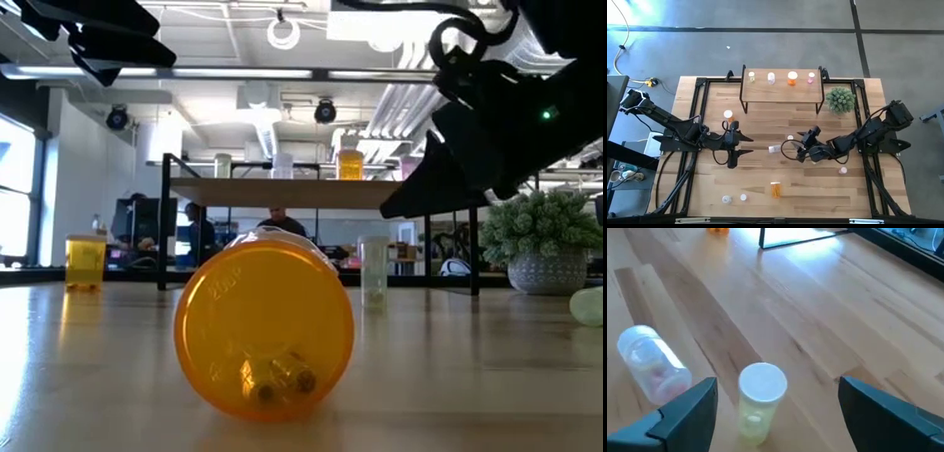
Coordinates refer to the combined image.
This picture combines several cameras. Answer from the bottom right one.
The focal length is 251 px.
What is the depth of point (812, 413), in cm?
19.4
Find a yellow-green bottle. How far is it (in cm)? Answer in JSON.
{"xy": [759, 400], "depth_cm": 12.8}
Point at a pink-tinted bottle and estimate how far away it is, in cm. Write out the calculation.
Position in the image: (653, 365)
Opposite edges: (632, 376), (671, 349)
Apparent span = sqrt((671 - 632)^2 + (376 - 349)^2) = 47 px
Physical span: about 3.3 cm
Distance from the camera = focal length * physical span / apparent span = 251 * 3.3 / 47 = 17.6 cm
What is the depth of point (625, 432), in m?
0.06
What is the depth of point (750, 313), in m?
0.27
